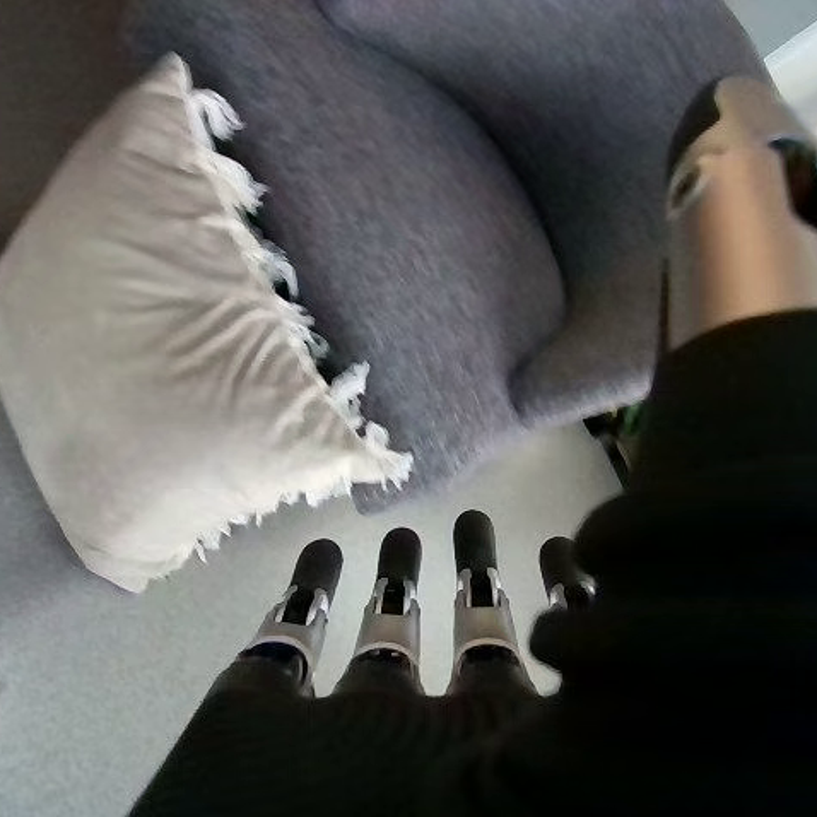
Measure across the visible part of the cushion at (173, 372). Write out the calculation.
Actual size ≈ 37.4 cm
Edges: (65, 161), (249, 518)
Apparent size = √((249 − 65)² + (518 − 161)²) = 402 px
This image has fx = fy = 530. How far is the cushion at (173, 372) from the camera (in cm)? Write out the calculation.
Depth = focal length × actual size ÷ apparent size = 530 × 37.4 ÷ 402 = 49.3 cm
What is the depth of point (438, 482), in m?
0.58
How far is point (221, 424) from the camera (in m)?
0.47
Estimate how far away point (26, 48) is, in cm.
83.1
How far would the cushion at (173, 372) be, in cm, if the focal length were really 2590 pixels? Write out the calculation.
Depth = focal length × actual size ÷ apparent size = 2590 × 37.4 ÷ 402 = 241.0 cm
